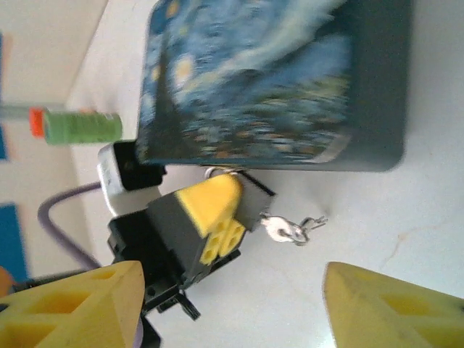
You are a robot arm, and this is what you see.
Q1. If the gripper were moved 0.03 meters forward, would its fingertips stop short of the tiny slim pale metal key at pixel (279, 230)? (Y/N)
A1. Y

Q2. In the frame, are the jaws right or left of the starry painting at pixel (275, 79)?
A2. left

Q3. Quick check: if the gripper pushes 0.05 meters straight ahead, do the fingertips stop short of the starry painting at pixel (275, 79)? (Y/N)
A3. Y

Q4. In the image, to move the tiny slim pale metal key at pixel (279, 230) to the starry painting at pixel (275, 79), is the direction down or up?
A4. up

